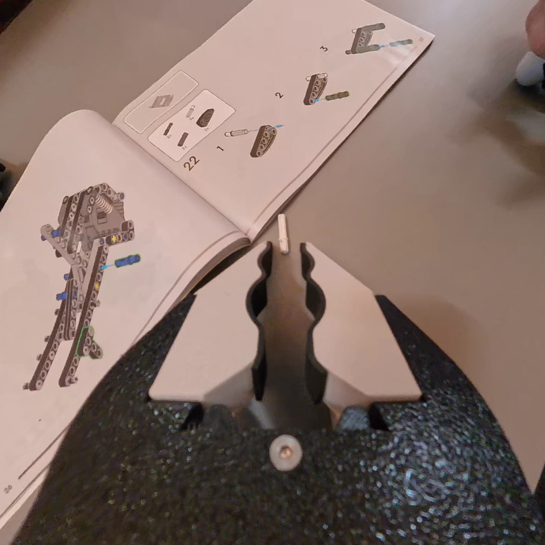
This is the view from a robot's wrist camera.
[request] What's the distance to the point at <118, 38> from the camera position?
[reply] about 20.2cm
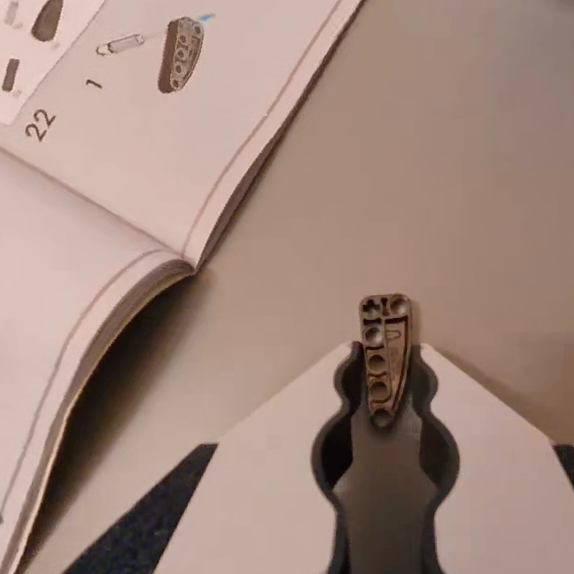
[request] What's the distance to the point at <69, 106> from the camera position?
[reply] about 19.0cm
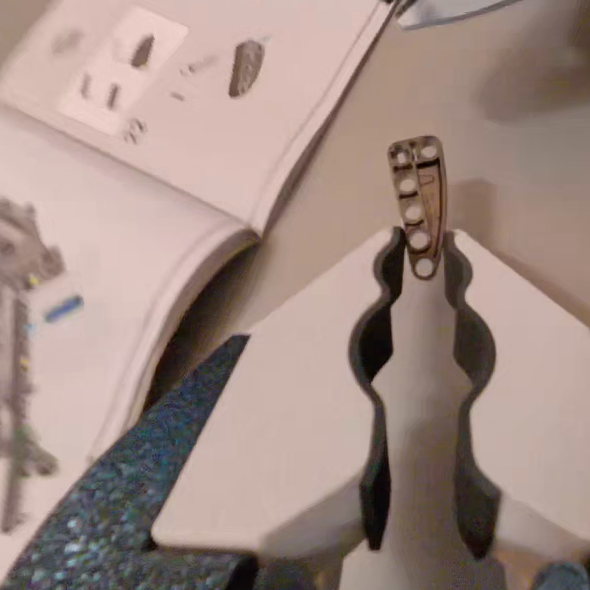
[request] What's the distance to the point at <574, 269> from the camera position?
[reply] about 16.2cm
